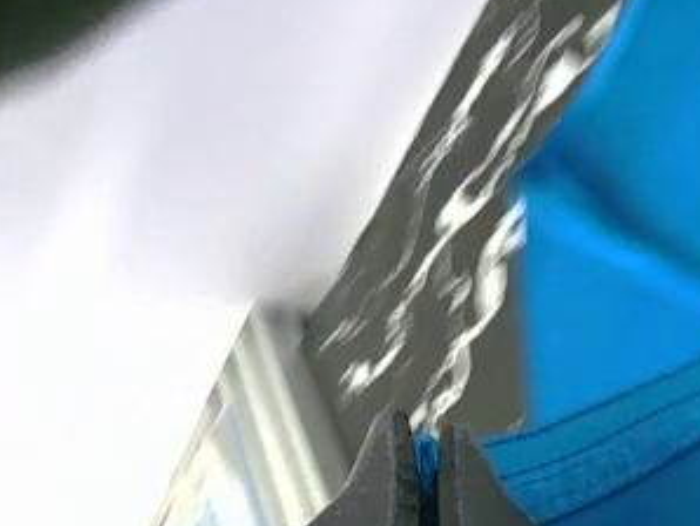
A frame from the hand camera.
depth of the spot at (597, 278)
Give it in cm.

I'd estimate 30.5 cm.

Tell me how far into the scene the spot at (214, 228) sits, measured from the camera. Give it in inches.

It's roughly 21.0 in from the lens.

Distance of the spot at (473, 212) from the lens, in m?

Roughly 0.400 m.

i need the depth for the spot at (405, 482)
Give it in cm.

About 11.0 cm.

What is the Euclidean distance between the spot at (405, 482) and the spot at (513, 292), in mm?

roughly 265 mm

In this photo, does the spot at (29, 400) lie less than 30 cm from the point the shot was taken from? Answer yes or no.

No.

